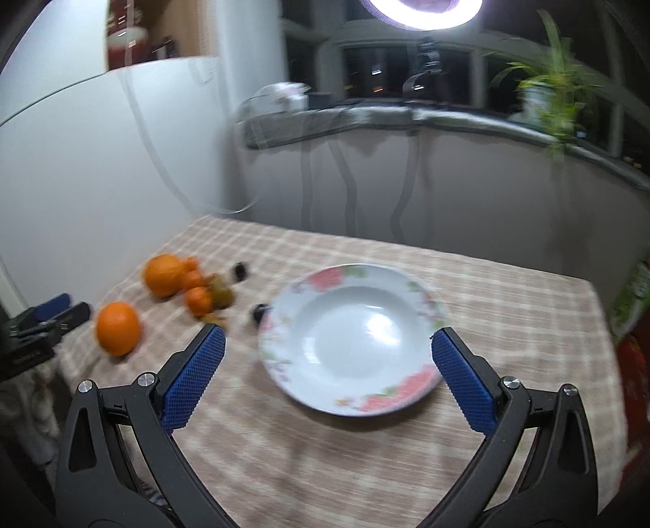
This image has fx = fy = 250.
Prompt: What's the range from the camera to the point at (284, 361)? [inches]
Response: 8.3 in

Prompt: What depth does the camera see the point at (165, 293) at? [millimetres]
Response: 311 mm

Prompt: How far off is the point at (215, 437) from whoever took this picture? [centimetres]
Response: 16.4 cm

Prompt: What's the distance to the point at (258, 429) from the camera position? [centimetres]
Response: 17.5 cm

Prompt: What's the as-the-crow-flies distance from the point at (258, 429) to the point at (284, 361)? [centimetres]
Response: 6.9 cm

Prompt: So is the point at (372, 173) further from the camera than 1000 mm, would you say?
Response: nope

